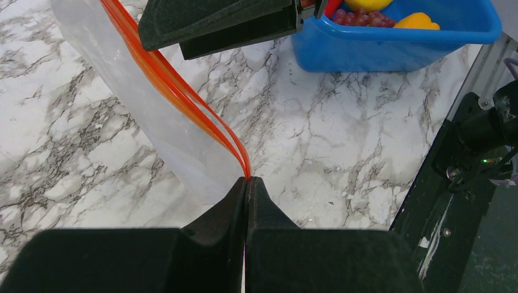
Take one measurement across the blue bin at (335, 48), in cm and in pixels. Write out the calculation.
Physical size ≈ 29.7 cm
Edges: (292, 38), (500, 33)
Apparent size = √((500 - 292)² + (38 - 33)²) = 208 px
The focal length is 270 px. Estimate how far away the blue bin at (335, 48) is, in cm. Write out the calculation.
Distance from the camera = focal length · physical size / apparent size = 270 · 29.7 / 208 = 38.6 cm
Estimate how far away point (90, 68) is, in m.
0.359
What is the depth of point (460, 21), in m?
0.424
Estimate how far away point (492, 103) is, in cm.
51.2
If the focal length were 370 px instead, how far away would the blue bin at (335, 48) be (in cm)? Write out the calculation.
Distance from the camera = focal length · physical size / apparent size = 370 · 29.7 / 208 = 52.8 cm
